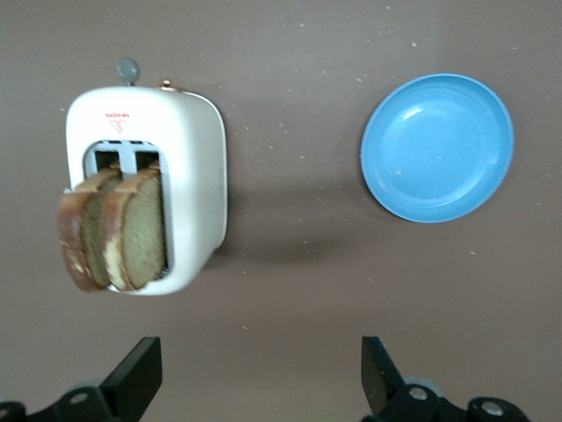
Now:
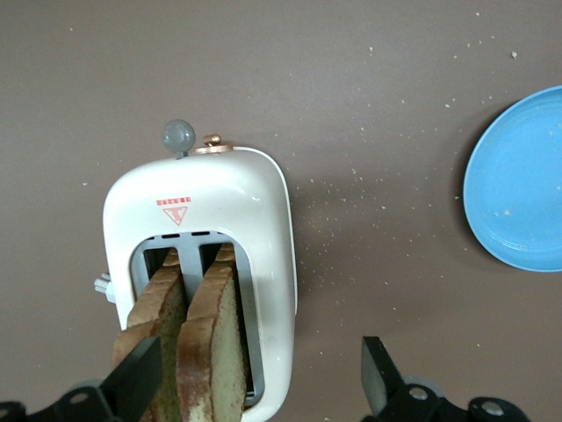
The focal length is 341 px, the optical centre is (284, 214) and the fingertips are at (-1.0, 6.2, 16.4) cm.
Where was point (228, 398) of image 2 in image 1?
[141, 255]
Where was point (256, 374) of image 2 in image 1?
[170, 254]
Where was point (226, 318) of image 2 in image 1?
[147, 201]
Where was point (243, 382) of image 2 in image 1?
[160, 259]
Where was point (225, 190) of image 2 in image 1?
[155, 112]
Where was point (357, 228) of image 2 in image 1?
[280, 172]
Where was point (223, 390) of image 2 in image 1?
[136, 247]
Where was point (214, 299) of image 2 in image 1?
[135, 183]
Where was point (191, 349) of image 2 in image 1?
[111, 205]
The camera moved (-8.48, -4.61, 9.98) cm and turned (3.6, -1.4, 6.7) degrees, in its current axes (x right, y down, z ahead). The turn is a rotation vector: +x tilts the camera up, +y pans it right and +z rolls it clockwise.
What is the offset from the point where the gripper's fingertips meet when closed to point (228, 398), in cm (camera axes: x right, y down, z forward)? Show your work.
In image 1: (141, 255)
Lens distortion: small
Corrected for the turn = (141, 255) rotated by (-3.6, 1.4, -6.7) degrees = (156, 292)
Parallax in y = 292 − 398 = -106 px
Pixels from centre = 292 − 214 = 78 px
Depth = (focal length × move down − pixels from centre × move ahead) ÷ parallax = (341 × (-4.61) − 78 × 9.98) ÷ (-106) = (-1572.01 − 778.44) ÷ (-106) = -2350.45 ÷ (-106) = 22.2 cm
Right of the camera = (x − centre x) × depth ÷ focal length = (228 − 284) × 22.2 ÷ 341 = -3.6 cm
Down from the camera = (y − centre y) × depth ÷ focal length = (398 − 214) × 22.2 ÷ 341 = 12.0 cm
Offset = (right, down, depth) − fingertips = (-3.6, 12.0, 22.2) − (-1.0, 6.2, 16.4) = (-2.6, 5.8, 5.8) cm
If I closed now, would that point be between the fingertips? no
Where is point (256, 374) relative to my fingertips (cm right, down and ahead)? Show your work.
In image 1: (170, 254)
Lens distortion: small
Corrected for the turn = (170, 254) rotated by (-3.6, 1.4, -6.7) degrees = (185, 288)
Parallax in y = 288 − 374 = -86 px
Pixels from centre = 288 − 214 = 74 px
Depth = (focal length × move down − pixels from centre × move ahead) ÷ parallax = (341 × (-4.61) − 74 × 9.98) ÷ (-86) = (-1572.01 − 738.52) ÷ (-86) = -2310.53 ÷ (-86) = 26.9 cm
Right of the camera = (x − centre x) × depth ÷ focal length = (256 − 284) × 26.9 ÷ 341 = -2.2 cm
Down from the camera = (y − centre y) × depth ÷ focal length = (374 − 214) × 26.9 ÷ 341 = 12.6 cm
Offset = (right, down, depth) − fingertips = (-2.2, 12.6, 26.9) − (-1.0, 6.2, 16.4) = (-1.2, 6.4, 10.5) cm
If I closed now, would that point be between the fingertips? no
